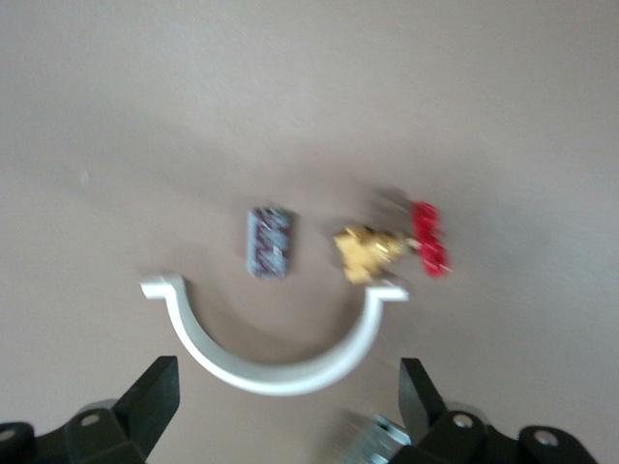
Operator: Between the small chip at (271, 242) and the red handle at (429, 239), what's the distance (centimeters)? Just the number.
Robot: 10.8
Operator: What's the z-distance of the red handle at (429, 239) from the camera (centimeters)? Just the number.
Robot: 24.1
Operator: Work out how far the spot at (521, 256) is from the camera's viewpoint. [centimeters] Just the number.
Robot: 27.6
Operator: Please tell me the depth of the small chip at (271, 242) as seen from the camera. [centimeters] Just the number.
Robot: 26.6
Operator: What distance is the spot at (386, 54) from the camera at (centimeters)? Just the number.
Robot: 25.1
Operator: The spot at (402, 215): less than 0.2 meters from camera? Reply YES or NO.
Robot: NO
